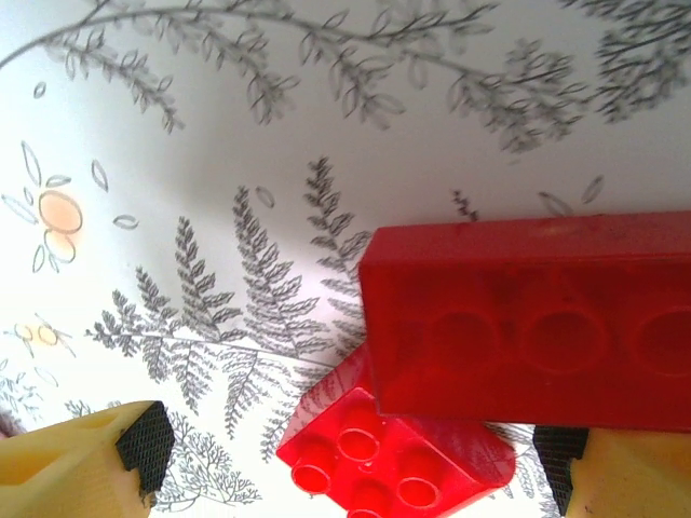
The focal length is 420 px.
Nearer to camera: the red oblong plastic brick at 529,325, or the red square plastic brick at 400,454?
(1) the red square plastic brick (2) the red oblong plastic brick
2
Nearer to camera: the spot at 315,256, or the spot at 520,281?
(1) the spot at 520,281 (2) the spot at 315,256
1
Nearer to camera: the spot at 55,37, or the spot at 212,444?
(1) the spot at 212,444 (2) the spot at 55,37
2
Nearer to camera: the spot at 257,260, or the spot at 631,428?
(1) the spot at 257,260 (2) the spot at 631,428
2
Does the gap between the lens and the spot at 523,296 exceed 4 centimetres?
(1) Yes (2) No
1
